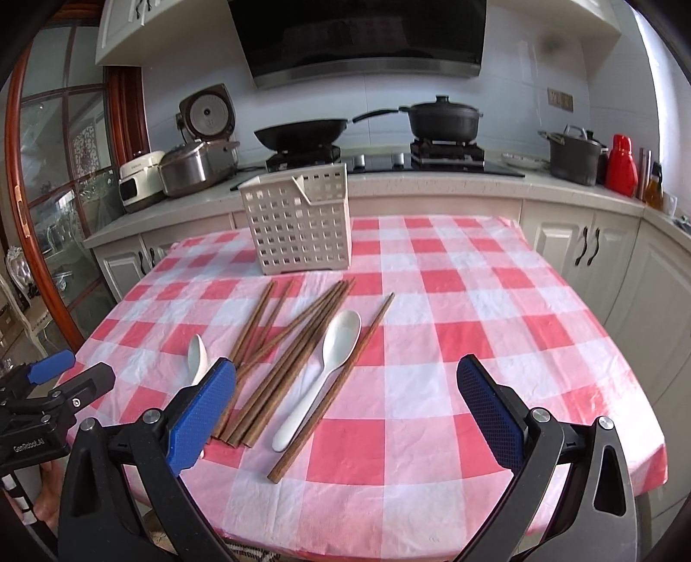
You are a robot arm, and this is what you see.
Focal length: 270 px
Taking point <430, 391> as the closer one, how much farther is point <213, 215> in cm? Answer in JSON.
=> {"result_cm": 39.6}
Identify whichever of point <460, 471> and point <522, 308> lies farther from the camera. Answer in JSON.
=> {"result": "point <522, 308>"}
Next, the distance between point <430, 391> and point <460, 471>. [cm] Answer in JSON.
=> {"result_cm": 7.9}
